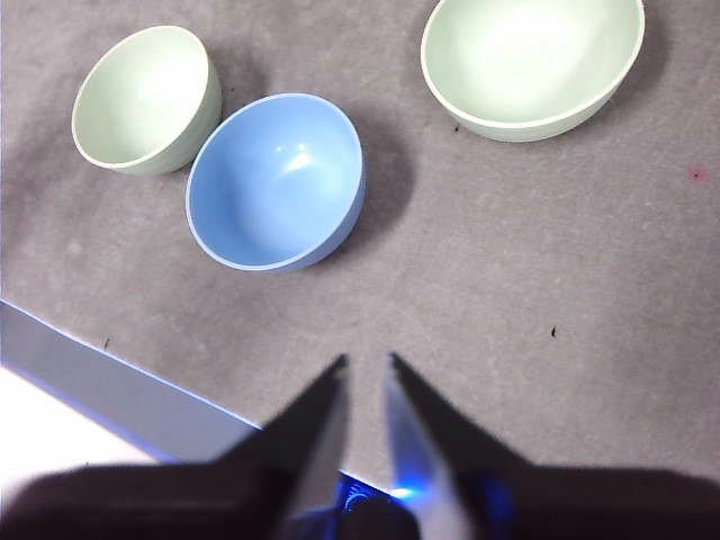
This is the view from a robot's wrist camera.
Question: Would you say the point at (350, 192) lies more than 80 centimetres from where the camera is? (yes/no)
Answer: No.

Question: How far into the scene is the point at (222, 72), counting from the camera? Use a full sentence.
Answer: Judging by eye, the point at (222, 72) is 48.1 centimetres from the camera.

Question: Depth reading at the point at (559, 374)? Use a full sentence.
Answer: The estimated depth of the point at (559, 374) from the camera is 31.0 centimetres.

